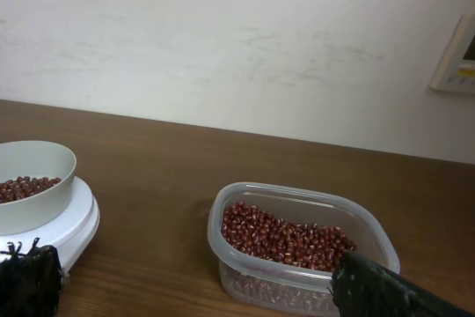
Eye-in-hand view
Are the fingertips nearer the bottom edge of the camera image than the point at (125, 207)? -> yes
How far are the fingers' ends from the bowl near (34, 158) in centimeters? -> 31.1
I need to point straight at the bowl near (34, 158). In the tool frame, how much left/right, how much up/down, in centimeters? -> left 19.8, down 6.8
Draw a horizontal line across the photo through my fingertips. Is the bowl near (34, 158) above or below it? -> above
